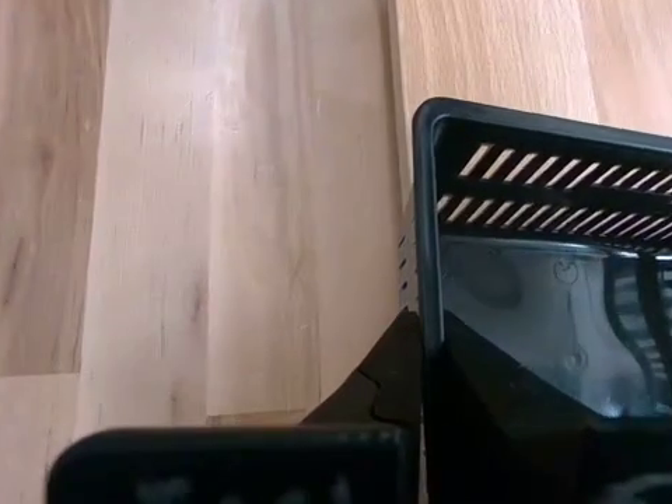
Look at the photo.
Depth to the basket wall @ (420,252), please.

Depth: 4in.

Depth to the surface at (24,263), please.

Depth: 7in.

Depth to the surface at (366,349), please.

Depth: 7in.

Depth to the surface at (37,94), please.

Depth: 7in.

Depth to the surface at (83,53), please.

Depth: 8in.

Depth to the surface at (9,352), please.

Depth: 7in.

